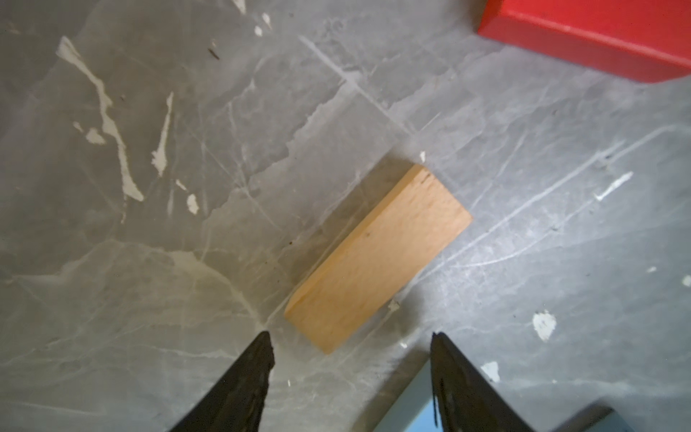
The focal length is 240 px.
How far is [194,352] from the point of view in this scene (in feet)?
0.39

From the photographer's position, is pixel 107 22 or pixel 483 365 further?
pixel 483 365

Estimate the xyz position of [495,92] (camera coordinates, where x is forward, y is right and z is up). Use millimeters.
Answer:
(84, 52, 39)

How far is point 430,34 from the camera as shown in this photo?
0.268ft

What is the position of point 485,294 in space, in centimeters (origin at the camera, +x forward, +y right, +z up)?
(10.1, 5.8, -3.3)

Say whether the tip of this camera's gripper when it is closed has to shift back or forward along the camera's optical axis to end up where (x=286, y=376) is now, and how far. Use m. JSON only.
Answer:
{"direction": "forward", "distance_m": 0.022}

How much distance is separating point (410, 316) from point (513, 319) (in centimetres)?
4.3

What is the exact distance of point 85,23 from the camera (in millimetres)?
89

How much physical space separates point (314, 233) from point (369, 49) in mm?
67

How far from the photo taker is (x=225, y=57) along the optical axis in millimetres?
88

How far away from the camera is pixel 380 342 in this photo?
0.11 m

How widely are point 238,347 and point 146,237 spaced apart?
0.06 m

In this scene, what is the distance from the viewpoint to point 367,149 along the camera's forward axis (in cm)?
9.2

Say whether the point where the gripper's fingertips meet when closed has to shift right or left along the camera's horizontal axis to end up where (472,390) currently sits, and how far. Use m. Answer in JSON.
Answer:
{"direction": "right", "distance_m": 0.034}

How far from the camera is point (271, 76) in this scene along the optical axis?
88 mm

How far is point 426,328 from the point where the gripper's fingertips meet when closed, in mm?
37

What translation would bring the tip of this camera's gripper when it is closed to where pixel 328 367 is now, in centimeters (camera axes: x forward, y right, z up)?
(1.9, -0.9, -1.9)

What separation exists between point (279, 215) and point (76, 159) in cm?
8.8

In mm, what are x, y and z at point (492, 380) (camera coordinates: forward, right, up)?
(110, 67, -72)

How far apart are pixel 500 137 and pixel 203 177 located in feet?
0.38

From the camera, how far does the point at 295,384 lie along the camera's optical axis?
118 mm

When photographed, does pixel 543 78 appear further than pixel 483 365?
No

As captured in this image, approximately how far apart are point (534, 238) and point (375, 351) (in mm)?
81

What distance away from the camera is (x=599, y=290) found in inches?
3.82
